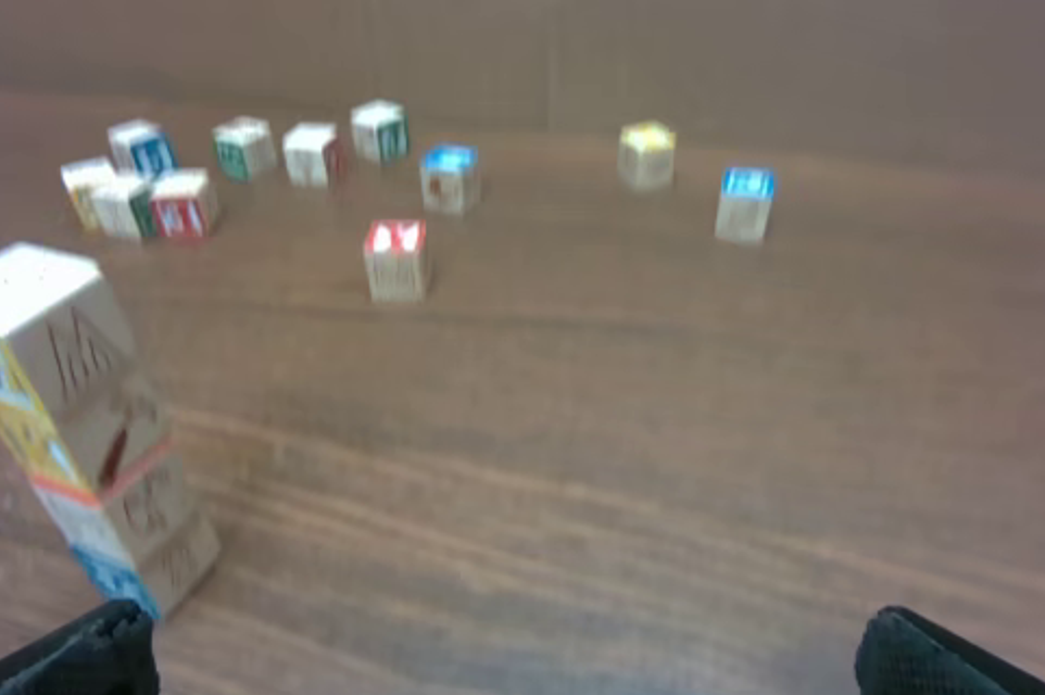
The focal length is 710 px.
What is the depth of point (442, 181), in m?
0.45
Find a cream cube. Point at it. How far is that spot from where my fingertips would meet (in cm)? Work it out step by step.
Where the fingertips would meet: at (522, 640), depth ~ 9.5 cm
Cream cube: at (648, 142), depth ~ 46.5 cm
Forward = object depth - fingertip depth = 46.5 - 9.5 = 37.0 cm
Right of the fingertips ~ 8.2 cm
Down from the fingertips ~ -19.3 cm
Distance = sqrt(forward**2 + right**2 + down**2) = sqrt(37.0**2 + 8.2**2 + (-19.3)**2) = 42.5 cm
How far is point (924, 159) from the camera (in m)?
0.50
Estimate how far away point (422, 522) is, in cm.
26.8
